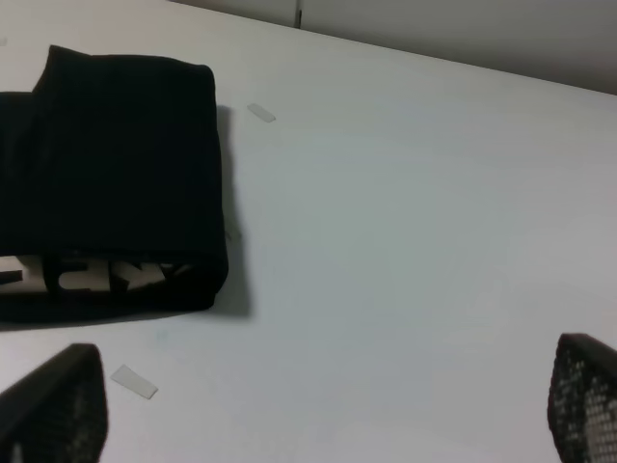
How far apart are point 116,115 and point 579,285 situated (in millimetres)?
397

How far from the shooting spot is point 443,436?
0.379 metres

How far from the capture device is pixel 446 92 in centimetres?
63.5

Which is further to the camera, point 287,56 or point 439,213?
point 287,56

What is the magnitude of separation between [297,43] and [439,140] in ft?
0.670

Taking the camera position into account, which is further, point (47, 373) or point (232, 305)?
point (232, 305)

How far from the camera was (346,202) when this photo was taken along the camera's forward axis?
0.511 m

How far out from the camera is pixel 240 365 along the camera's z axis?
1.304ft

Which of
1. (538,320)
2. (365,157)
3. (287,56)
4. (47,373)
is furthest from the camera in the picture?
(287,56)

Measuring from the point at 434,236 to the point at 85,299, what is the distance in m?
0.277

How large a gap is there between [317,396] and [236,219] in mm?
166

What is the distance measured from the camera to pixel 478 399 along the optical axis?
15.70 inches

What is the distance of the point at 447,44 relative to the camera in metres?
0.683

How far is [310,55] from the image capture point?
2.141 ft

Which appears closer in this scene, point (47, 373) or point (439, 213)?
point (47, 373)

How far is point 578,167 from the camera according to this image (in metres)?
0.576

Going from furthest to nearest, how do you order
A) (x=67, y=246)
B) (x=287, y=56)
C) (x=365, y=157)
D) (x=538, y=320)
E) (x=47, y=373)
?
(x=287, y=56), (x=365, y=157), (x=538, y=320), (x=67, y=246), (x=47, y=373)

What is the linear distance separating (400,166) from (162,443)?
32.1cm

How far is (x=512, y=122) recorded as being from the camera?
0.612 metres

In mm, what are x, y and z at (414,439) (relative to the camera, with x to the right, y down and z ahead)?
(66, 132, 376)

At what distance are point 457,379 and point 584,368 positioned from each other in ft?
1.054

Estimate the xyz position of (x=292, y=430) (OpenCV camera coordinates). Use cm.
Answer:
(-1.1, 12.5, 37.1)

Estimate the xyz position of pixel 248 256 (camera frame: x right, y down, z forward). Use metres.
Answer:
(-0.049, 0.019, 0.459)
